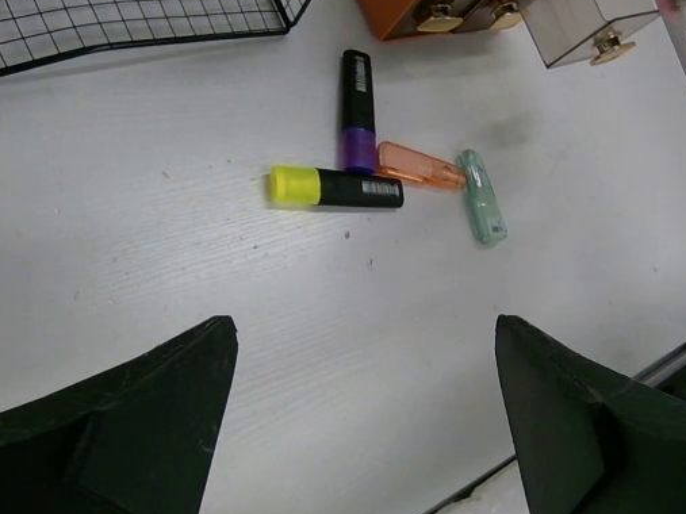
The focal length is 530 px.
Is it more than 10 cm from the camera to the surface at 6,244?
yes

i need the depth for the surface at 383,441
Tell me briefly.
It's 36.7 cm away.

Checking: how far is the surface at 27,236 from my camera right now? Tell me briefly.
Approximately 31.0 cm.

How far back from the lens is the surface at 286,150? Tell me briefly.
Somewhere near 39.2 cm.

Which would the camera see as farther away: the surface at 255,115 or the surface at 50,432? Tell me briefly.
The surface at 255,115 is further away.

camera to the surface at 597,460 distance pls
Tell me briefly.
7.5 cm from the camera.

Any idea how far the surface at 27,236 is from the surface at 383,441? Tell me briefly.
Roughly 25.6 cm.

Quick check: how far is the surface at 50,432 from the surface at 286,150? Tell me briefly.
Best guess: 33.4 cm.

